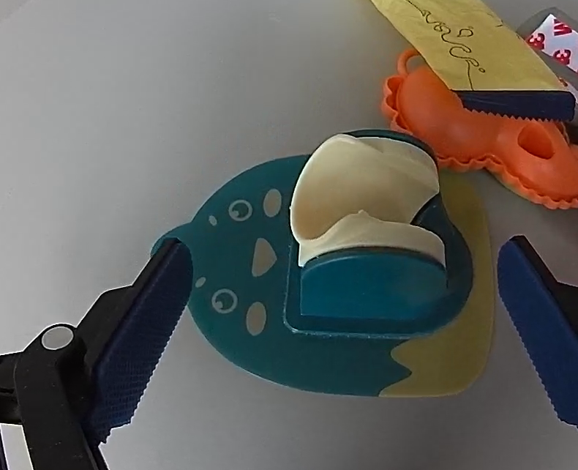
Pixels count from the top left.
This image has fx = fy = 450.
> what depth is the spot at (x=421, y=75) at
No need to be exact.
5 inches
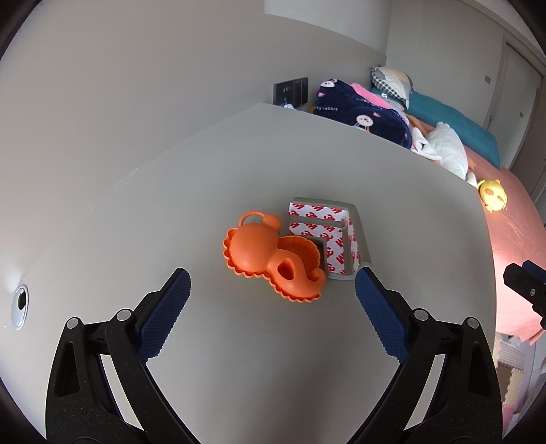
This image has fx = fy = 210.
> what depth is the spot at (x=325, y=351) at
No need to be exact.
5 inches
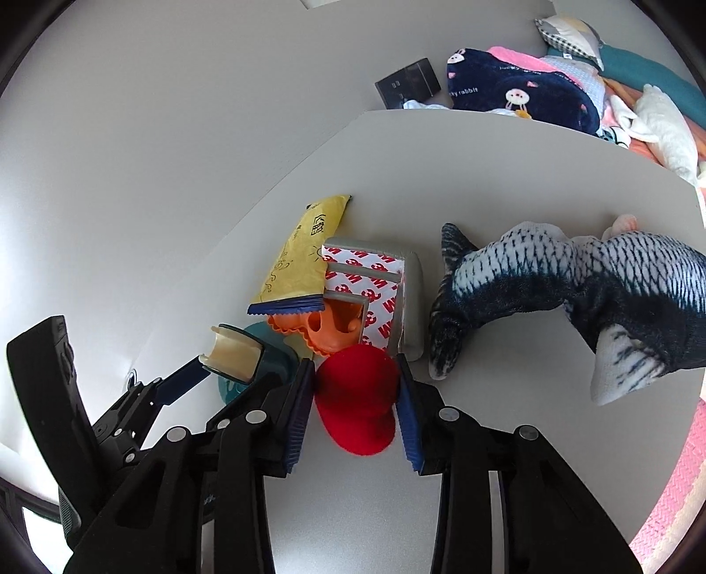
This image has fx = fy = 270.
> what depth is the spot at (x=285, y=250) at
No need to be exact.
8 inches
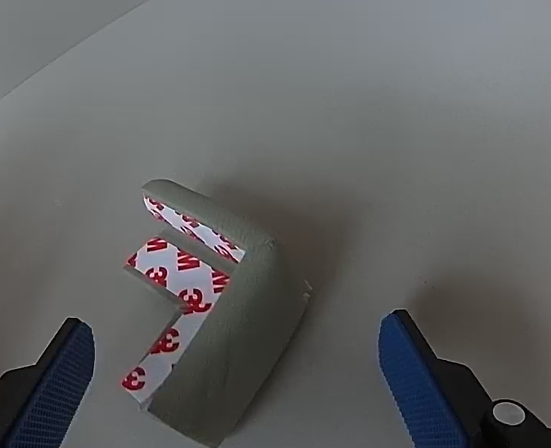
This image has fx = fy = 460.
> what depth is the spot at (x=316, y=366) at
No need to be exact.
5 inches
